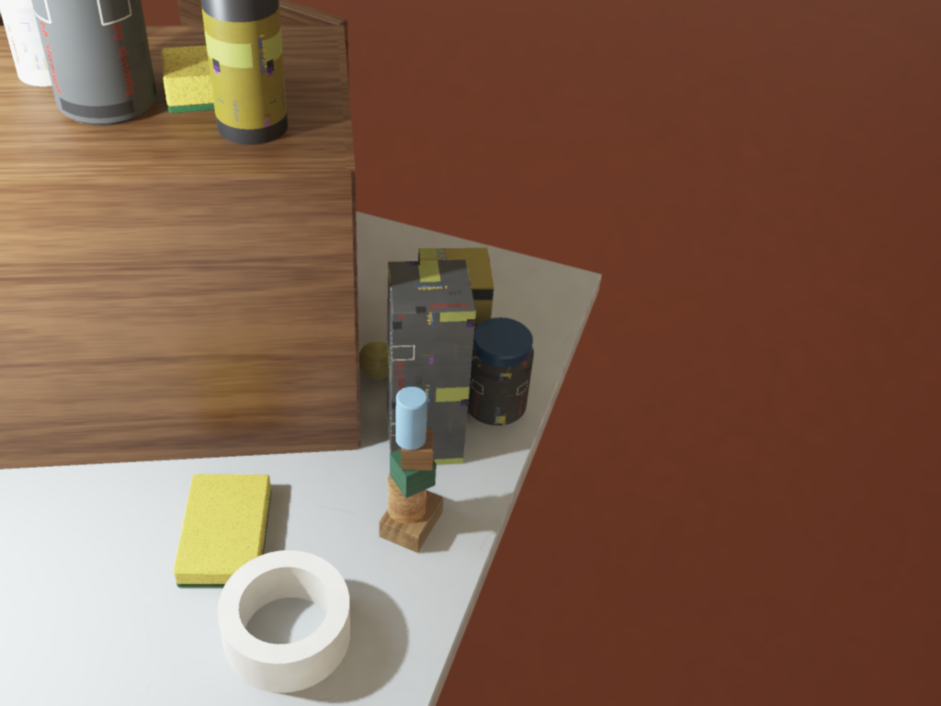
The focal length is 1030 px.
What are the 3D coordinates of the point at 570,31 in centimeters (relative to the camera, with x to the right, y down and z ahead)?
(33.4, -107.6, 343.8)

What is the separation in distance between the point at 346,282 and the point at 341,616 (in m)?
0.287

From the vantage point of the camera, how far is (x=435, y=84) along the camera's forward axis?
10.275 feet

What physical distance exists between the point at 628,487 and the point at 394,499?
115.8 cm

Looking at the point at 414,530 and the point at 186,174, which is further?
the point at 414,530

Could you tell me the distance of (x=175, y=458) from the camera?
103.4cm

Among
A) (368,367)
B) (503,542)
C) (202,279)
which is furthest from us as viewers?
(503,542)

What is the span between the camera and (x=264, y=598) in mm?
916

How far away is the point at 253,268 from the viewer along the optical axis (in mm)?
881

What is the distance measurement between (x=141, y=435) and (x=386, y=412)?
251mm

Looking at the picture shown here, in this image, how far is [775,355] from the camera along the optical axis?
2337 millimetres

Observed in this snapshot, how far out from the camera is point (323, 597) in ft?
2.965

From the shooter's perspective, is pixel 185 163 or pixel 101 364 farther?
pixel 101 364

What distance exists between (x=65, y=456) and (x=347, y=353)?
306 mm

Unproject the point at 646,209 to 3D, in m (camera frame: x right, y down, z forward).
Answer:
(0.467, -0.382, 2.722)

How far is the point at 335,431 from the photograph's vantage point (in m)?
1.037

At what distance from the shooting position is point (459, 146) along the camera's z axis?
9.473 feet
